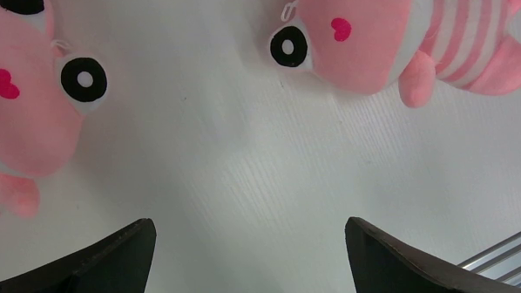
Locate the toy located at (370, 30) first; is the plush located at (30, 93) on its left or right side in the image? Answer: left
Starting at the toy located at (370, 30) in the picture, would you move down or up to reach the plush located at (30, 93)? Answer: down
